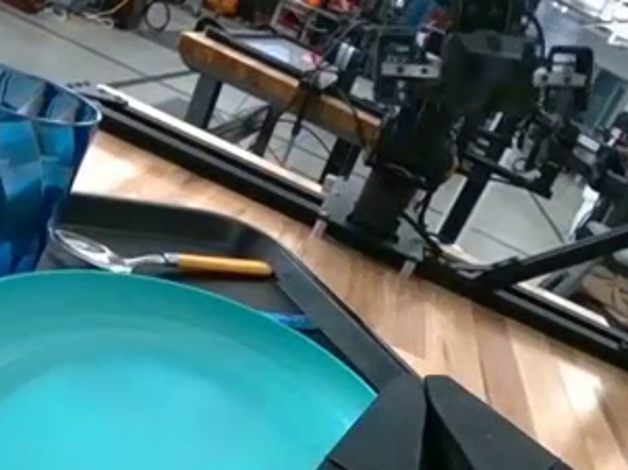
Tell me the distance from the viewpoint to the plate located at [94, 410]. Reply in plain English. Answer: It's 12.5 inches away.
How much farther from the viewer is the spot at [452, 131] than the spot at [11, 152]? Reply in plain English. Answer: Around 14.3 inches, I think.
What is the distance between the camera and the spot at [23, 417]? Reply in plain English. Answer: Its depth is about 11.7 inches.
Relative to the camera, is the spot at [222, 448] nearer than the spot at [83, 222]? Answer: Yes
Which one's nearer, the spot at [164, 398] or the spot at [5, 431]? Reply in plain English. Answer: the spot at [5, 431]
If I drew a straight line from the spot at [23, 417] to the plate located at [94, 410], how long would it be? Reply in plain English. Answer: I'd say 1.2 inches.
